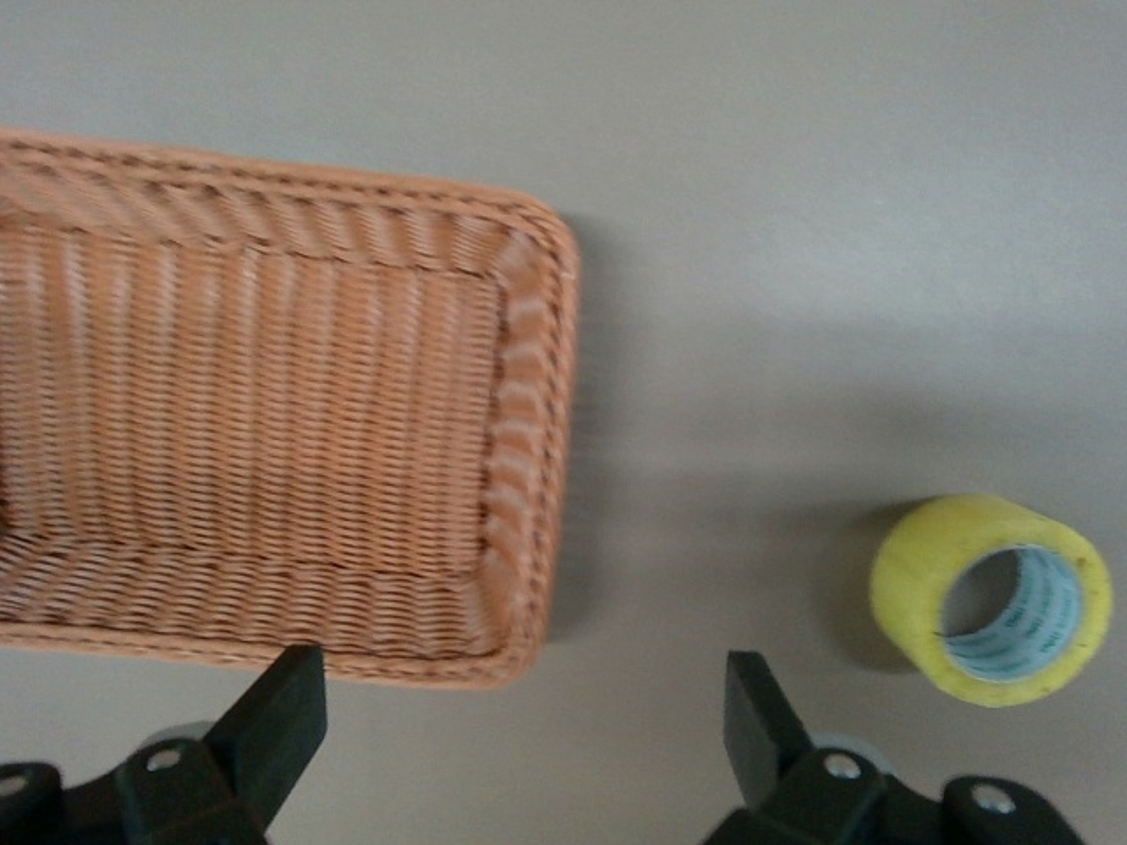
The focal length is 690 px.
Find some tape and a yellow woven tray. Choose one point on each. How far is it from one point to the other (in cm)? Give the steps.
Tape: at (1050, 629), depth ≈ 38.3 cm
Yellow woven tray: at (287, 377), depth ≈ 37.1 cm
Gap across the image ≈ 44.9 cm
Depth gap = 38.3 − 37.1 = 1.2 cm
Distance = √(gap across the image² + depth gap²) = √(44.9² + 1.2²) = 44.9 cm
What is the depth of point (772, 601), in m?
0.411
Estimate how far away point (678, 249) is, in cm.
37.0
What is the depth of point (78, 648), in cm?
33.9
